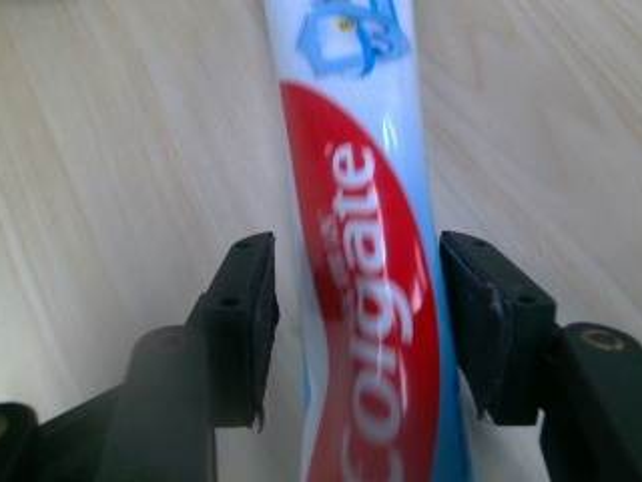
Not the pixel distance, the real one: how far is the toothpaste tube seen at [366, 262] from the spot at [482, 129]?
roughly 7.9 cm
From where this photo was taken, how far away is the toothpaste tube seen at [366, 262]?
Estimated at 8.2 cm.
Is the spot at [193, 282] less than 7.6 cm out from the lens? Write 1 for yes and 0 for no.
0
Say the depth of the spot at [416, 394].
Approximately 7.7 cm.
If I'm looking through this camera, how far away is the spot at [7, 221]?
It's about 14.3 cm away.
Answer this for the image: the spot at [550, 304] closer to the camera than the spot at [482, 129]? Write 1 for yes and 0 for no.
1
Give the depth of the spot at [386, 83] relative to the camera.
Roughly 8.8 cm.
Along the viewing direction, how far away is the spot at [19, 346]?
It's roughly 13.1 cm from the lens.
